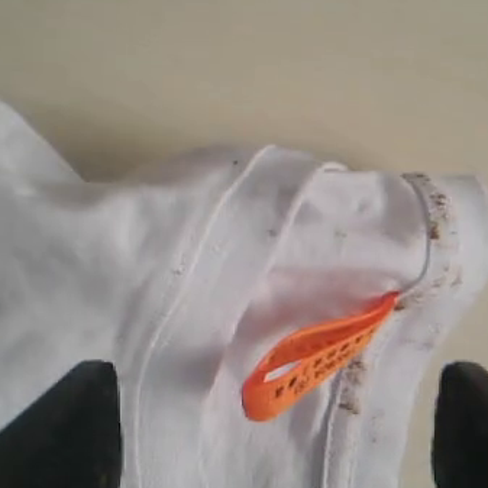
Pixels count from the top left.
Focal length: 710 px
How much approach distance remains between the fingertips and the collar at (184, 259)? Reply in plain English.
For the fingertips to be even with the collar at (184, 259), the arm must advance 2.5 in.
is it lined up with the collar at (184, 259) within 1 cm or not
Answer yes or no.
No
